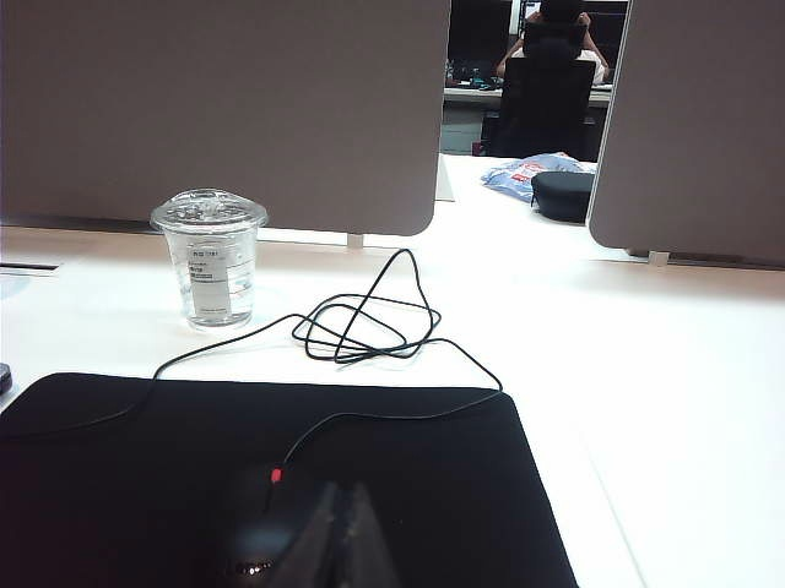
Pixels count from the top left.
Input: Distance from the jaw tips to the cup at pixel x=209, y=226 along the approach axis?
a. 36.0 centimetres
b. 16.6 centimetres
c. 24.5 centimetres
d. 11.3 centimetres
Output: a
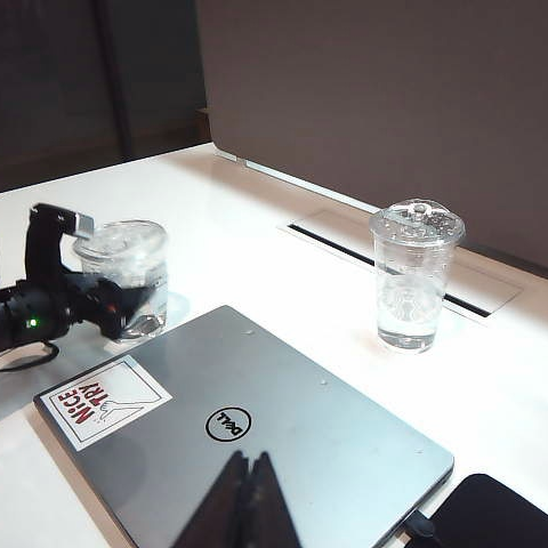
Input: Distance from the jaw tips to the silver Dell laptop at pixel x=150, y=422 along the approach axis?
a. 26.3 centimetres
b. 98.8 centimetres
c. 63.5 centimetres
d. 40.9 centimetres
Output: a
